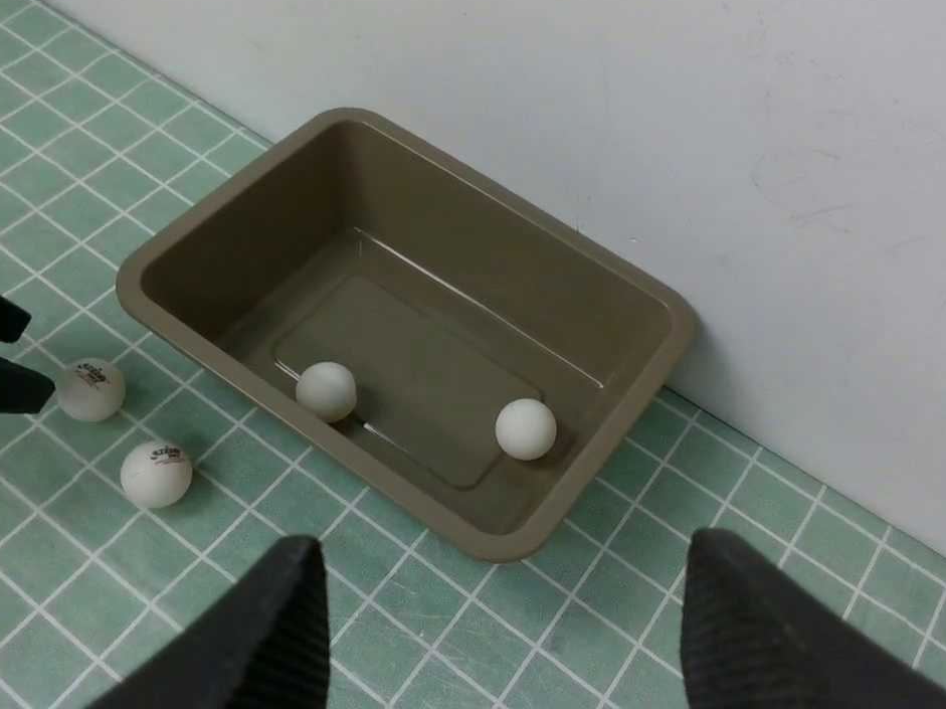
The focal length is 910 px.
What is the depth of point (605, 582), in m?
0.569
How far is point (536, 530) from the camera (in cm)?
48.6
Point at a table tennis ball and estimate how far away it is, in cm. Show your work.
Position in the image: (527, 423)
Endpoints: (504, 407), (547, 451)
Apparent size = sqrt((547 - 504)**2 + (451 - 407)**2) = 62 px
Actual size ~ 4.0 cm
Depth = focal length * actual size / apparent size = 910 * 4.0 / 62 = 58.7 cm
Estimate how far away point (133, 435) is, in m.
0.588
